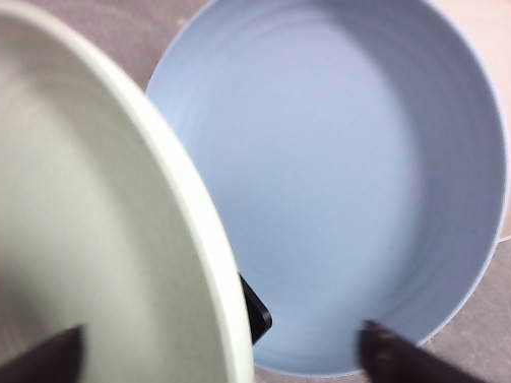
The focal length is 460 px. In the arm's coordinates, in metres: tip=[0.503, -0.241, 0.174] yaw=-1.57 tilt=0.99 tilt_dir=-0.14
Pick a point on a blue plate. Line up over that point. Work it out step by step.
Blue plate: pixel (338, 124)
Going straight down, the gripper lands at: (222, 337)
Offset right in the picture ~ 0.064 m
Offset up in the picture ~ 0.129 m
Picture right, in the arm's axes = (cos(yaw), sin(yaw)) = (cos(-1.57), sin(-1.57)) = (0.001, -1.000)
Picture up, in the arm's axes = (-sin(yaw), cos(yaw)) = (1.000, 0.001)
Move = offset right * picture right + offset up * picture up = 0.064 * (0.001, -1.000) + 0.129 * (1.000, 0.001) = (0.129, -0.064) m
New position = tip + move = (0.503, -0.241) + (0.129, -0.064) = (0.632, -0.305) m
Length of the move = sqrt(0.129**2 + (-0.064)**2) = 0.144 m
Lined up to begin with (within 0.02 m)? 0.144 >= 0.02, so no
